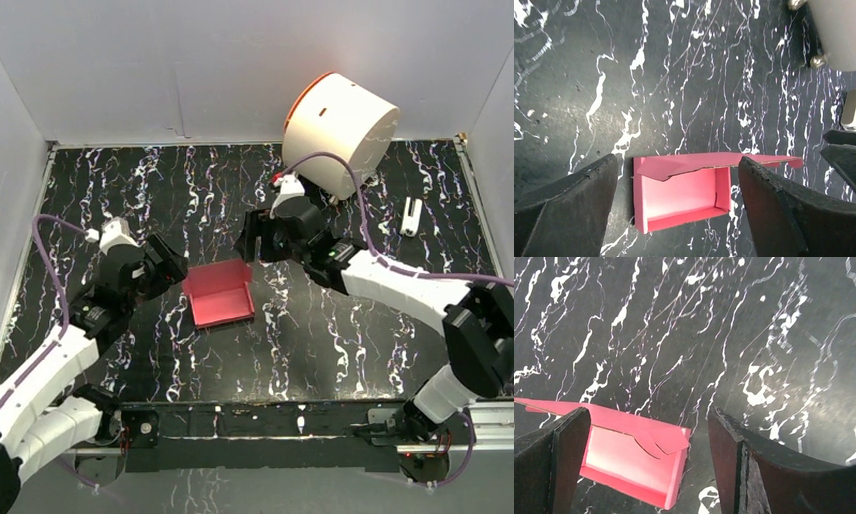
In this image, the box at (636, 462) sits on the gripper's left.
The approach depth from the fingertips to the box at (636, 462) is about 42 mm.
